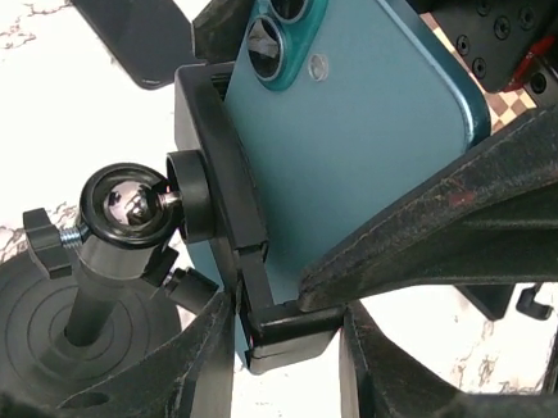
[INFO] distance from camera to the spot at pixel [149, 401]: 2.9 inches
[INFO] the spot at pixel [391, 319] camera range: 15.0 inches
[INFO] the spot at pixel [57, 64] depth value: 13.9 inches
[INFO] viewer distance to the spot at pixel [77, 244]: 5.6 inches
